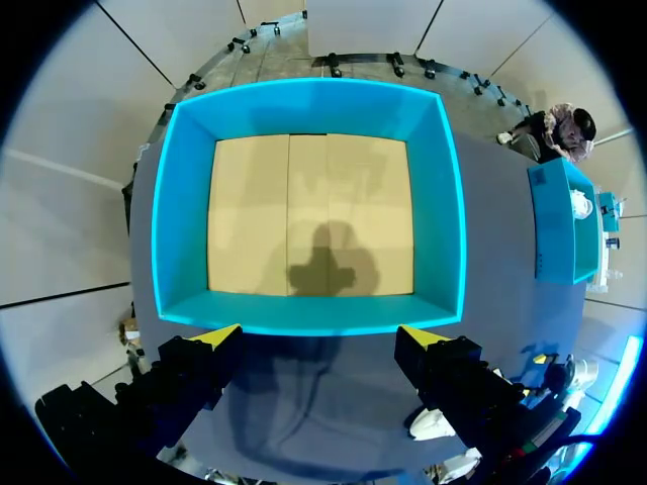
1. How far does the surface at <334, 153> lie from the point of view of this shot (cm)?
Estimated at 33.9 centimeters.
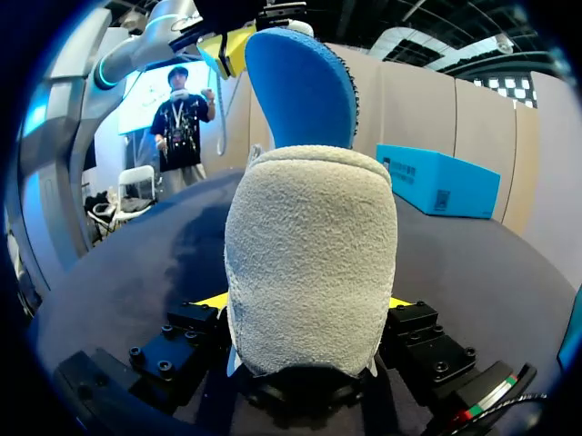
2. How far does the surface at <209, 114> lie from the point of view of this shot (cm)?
Estimated at 120.9 centimeters.
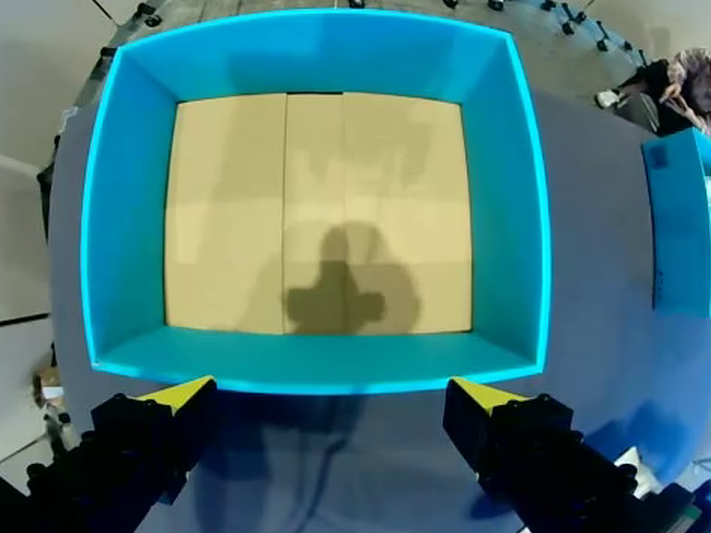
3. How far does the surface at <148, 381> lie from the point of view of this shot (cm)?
Estimated at 32.6 centimeters.
